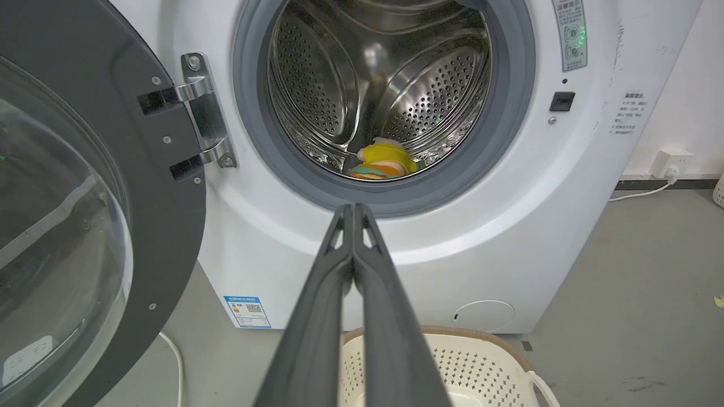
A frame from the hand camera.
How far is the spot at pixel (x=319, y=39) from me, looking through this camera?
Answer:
I'd say 0.597 meters.
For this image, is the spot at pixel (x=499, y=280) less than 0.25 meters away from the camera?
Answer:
no
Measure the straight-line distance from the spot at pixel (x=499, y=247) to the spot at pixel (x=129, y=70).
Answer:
Just about 0.480 meters.
